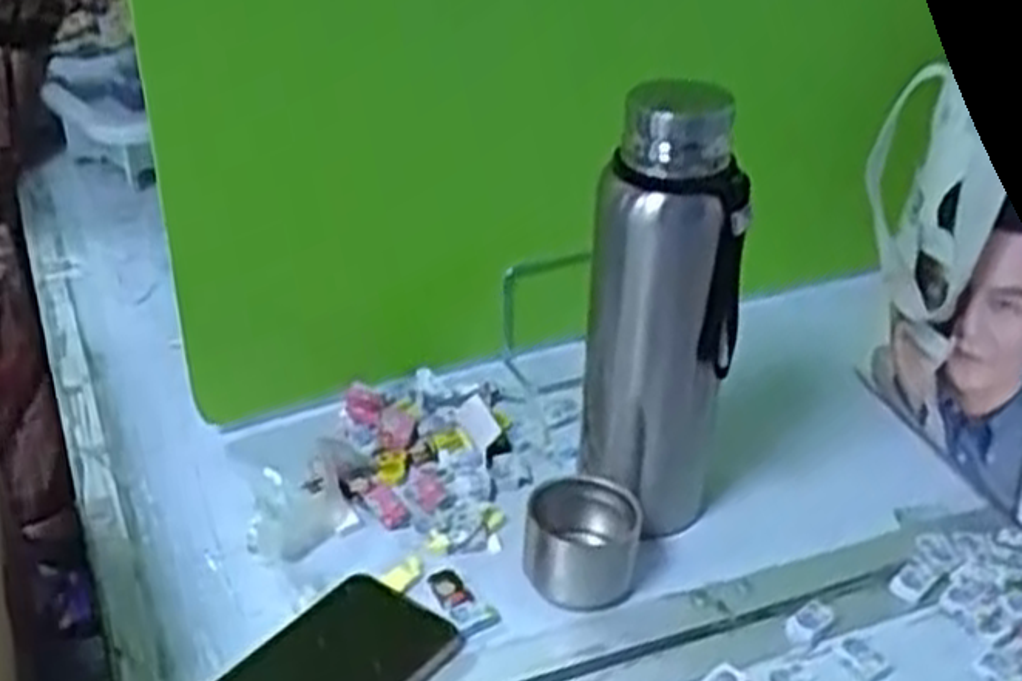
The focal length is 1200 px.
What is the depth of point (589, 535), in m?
0.652
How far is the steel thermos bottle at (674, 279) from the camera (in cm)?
66.4
